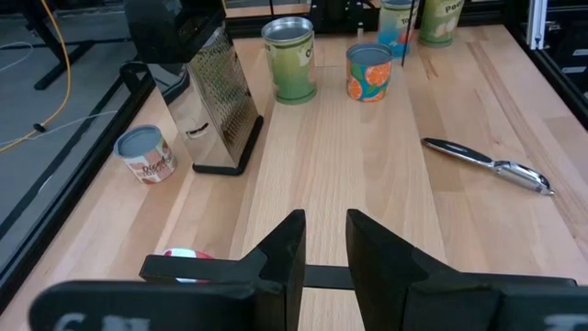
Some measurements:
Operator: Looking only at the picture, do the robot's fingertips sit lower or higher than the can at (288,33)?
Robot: Lower.
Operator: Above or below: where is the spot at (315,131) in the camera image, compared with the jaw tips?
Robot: Above.
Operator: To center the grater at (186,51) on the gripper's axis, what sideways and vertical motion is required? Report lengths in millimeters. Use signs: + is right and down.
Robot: (-120, -64)
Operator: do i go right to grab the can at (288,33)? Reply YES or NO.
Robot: NO.
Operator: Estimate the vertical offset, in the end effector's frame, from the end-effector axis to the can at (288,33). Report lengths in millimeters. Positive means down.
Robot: -89
